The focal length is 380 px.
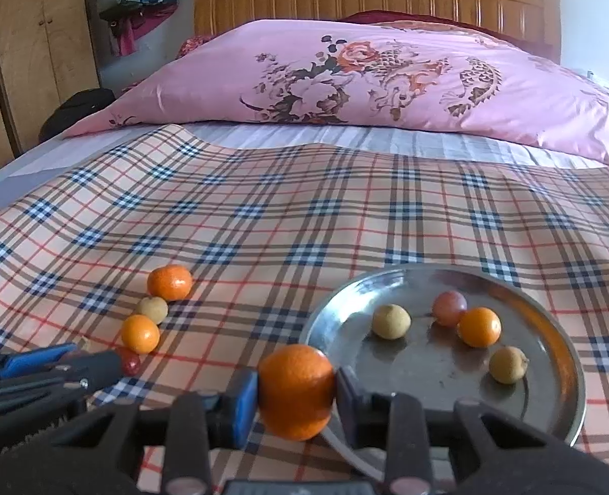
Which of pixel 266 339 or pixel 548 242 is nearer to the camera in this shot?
pixel 266 339

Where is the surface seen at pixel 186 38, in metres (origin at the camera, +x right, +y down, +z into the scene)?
(-0.704, -1.296, 2.005)

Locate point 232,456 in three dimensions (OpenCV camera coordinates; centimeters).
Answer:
(-4.6, 13.2, 21.4)

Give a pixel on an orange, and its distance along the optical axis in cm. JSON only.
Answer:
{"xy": [296, 391], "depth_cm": 12.8}

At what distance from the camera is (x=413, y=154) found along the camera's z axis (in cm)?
66.8

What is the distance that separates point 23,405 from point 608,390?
371mm

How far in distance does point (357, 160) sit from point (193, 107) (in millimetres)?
488

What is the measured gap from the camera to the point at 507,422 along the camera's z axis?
72mm

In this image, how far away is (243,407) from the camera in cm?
10.0

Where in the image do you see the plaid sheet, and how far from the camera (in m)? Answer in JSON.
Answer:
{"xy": [352, 214], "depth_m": 0.452}

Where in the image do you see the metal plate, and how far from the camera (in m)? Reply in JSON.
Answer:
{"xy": [557, 398], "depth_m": 0.214}

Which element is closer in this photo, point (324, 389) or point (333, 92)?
point (324, 389)

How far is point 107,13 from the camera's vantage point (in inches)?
70.48

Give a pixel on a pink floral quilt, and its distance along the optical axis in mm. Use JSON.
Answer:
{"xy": [378, 81], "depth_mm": 776}

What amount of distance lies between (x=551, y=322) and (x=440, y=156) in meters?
0.455

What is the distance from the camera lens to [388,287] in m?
0.323

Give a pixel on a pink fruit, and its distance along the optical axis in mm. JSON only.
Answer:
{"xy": [449, 307], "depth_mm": 291}

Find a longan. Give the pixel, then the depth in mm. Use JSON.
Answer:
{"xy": [391, 320], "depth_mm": 283}

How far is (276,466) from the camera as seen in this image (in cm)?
20.8

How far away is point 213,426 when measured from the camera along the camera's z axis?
0.086 metres

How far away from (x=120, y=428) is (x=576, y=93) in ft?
3.747

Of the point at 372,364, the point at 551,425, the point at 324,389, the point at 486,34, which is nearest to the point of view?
the point at 324,389

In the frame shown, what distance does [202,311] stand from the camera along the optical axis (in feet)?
1.118
